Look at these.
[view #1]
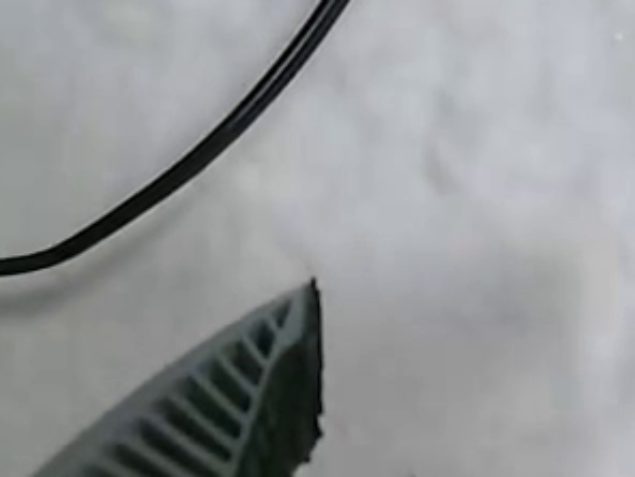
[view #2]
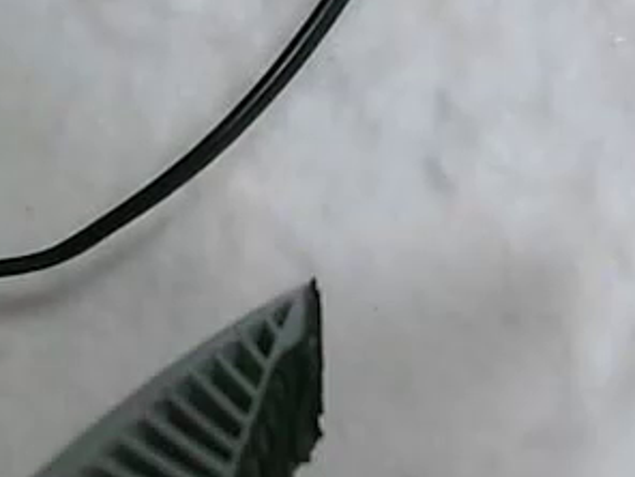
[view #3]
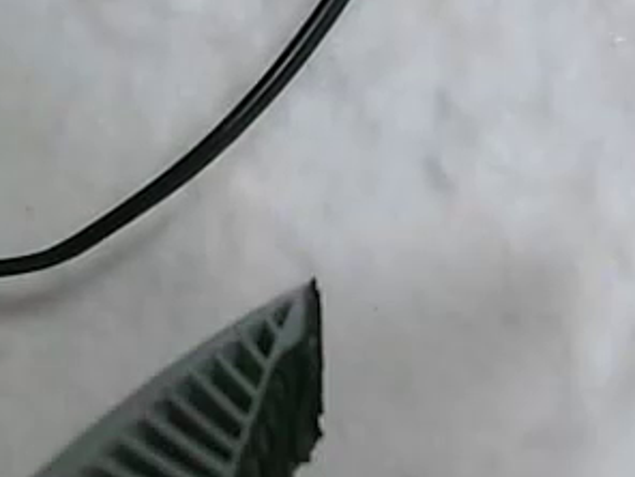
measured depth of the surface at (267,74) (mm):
157
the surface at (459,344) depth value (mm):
151
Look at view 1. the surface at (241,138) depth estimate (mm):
164
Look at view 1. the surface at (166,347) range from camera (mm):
162
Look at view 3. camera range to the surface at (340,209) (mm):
158
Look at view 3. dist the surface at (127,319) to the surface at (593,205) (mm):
77
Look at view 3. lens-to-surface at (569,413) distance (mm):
146
